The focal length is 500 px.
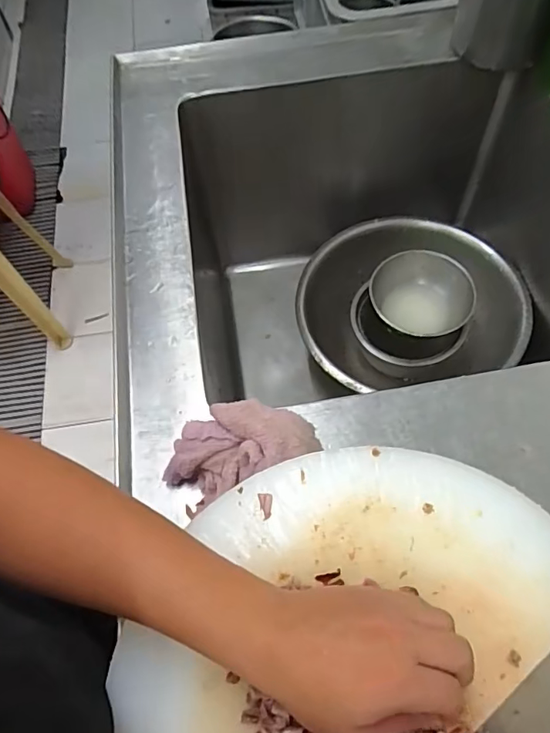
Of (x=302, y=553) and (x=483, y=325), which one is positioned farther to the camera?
(x=483, y=325)

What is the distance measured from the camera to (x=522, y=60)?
0.747 metres

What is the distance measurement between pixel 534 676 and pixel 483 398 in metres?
0.260

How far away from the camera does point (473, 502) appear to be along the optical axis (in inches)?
14.00

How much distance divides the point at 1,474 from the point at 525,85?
2.777 ft

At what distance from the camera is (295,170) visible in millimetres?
883

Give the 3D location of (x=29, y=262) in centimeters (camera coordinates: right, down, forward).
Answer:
(-86.1, -35.5, 186.7)

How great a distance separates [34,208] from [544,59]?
1973 millimetres

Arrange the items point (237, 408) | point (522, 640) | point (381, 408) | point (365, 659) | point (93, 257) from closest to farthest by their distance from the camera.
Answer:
point (365, 659), point (522, 640), point (237, 408), point (381, 408), point (93, 257)

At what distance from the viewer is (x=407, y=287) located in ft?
2.933

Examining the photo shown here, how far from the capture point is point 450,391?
49.8 cm

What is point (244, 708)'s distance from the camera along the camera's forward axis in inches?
11.90

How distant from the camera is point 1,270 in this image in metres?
1.435

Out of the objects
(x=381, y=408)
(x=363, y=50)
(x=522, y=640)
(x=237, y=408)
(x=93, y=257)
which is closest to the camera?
(x=522, y=640)

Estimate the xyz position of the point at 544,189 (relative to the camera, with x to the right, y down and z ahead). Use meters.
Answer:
(0.450, -0.291, 0.850)

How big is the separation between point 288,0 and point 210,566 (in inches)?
94.75

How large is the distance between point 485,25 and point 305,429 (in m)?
0.662

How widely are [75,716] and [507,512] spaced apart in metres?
0.304

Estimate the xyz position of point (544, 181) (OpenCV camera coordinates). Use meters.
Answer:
(0.446, -0.300, 0.842)

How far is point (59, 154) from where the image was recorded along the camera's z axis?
230.4cm

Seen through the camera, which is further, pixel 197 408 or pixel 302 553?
pixel 197 408

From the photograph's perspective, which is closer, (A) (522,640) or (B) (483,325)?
(A) (522,640)

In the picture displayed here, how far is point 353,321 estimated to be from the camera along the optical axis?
0.886 metres
